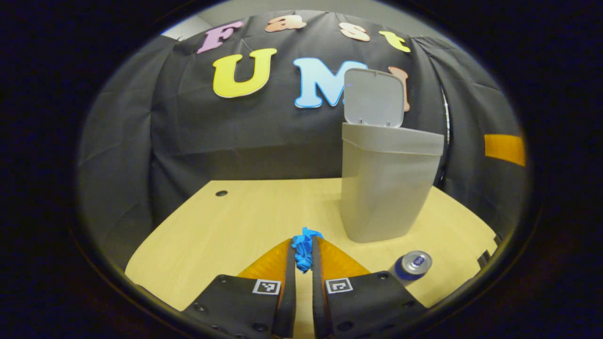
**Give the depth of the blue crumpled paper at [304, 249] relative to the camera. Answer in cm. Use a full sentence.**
The photo places the blue crumpled paper at [304, 249] at a depth of 11.2 cm.

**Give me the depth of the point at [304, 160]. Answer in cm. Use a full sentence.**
The camera sees the point at [304, 160] at a depth of 74.6 cm.

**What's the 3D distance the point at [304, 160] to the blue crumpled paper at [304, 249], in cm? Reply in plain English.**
Straight-line distance, the point at [304, 160] to the blue crumpled paper at [304, 249]: 65.0 cm.

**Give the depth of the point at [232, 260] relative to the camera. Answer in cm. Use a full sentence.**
The estimated depth of the point at [232, 260] from the camera is 27.8 cm.

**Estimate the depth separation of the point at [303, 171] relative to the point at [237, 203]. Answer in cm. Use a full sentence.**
The difference in camera distance, the point at [303, 171] minus the point at [237, 203], is 23.5 cm.

